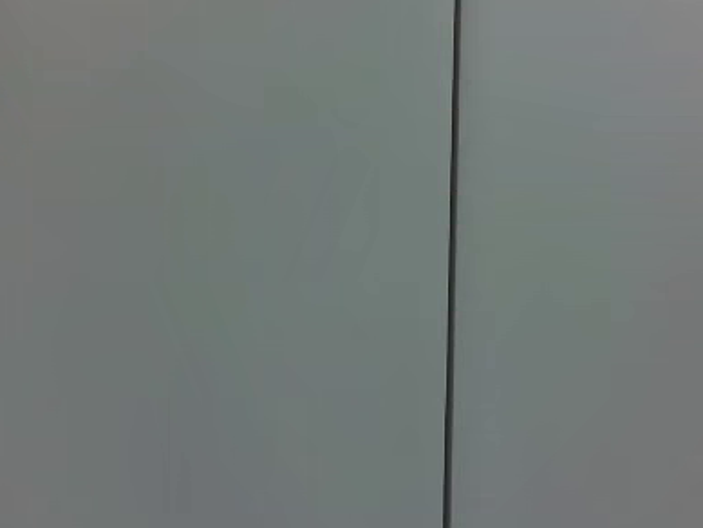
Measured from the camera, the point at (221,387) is 48.6 centimetres away.
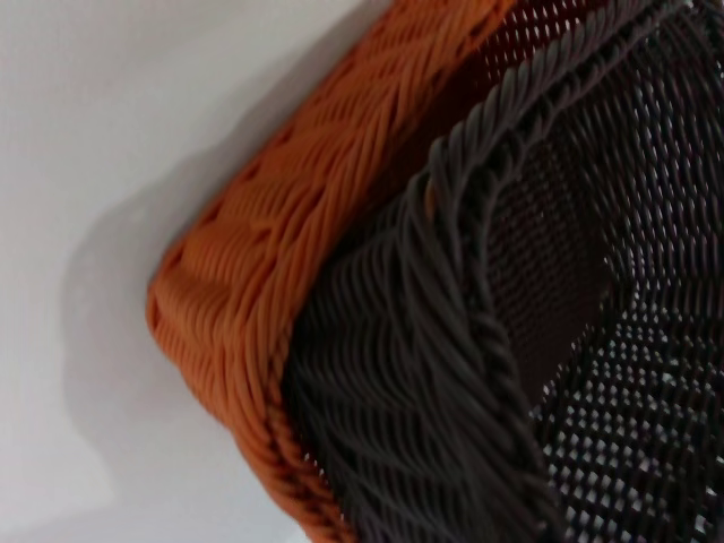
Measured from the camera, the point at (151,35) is 25.5 centimetres away.
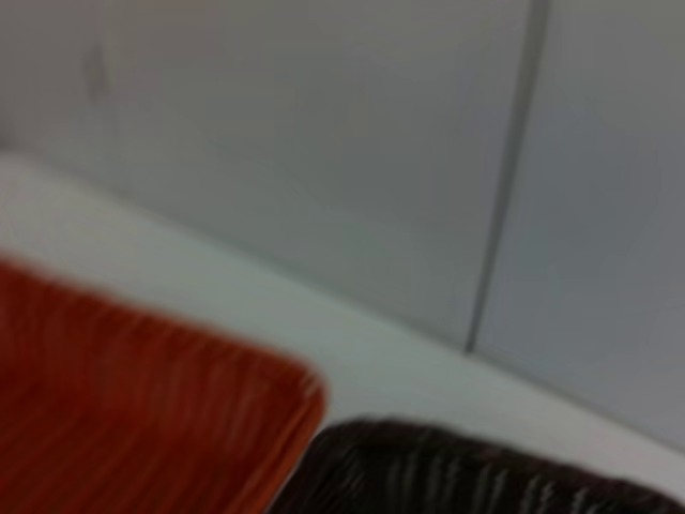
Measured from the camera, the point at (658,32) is 35.8 centimetres away.
